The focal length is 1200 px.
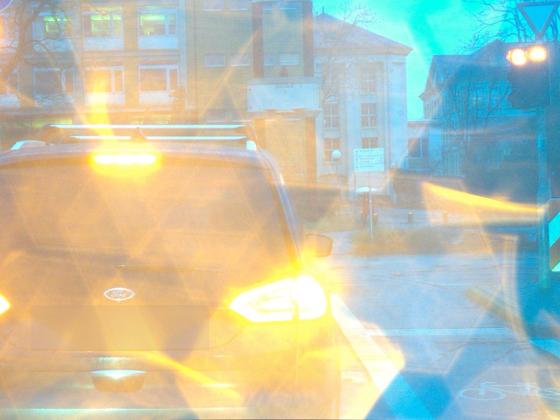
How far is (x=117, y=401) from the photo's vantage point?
15.5 ft

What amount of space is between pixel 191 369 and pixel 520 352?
27.1ft

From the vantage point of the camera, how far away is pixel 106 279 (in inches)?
187

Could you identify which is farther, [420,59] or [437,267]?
[420,59]

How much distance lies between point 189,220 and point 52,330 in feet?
2.27

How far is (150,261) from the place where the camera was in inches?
186

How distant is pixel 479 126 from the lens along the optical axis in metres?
12.6

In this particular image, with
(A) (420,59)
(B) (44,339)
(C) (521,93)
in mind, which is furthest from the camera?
(A) (420,59)

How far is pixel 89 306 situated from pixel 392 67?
37.8 ft

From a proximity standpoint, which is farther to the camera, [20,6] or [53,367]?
[20,6]

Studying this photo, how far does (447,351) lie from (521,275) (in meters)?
1.10

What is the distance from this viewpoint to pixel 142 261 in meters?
4.74

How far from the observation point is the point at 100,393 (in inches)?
184

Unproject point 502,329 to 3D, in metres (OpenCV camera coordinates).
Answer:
(2.32, 1.24, 12.54)

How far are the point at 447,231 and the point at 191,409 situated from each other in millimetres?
8254

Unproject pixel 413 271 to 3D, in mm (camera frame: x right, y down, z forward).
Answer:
(1414, 648, 12734)

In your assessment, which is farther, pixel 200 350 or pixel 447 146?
pixel 447 146

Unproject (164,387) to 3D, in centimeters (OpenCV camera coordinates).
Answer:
(-45, 69, 471)

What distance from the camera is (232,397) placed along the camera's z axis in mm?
4743

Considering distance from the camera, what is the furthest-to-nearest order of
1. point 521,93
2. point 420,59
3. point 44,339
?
1. point 420,59
2. point 521,93
3. point 44,339

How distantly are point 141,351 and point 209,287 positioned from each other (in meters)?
0.36

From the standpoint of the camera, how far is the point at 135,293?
4.75 meters

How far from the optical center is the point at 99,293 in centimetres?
473
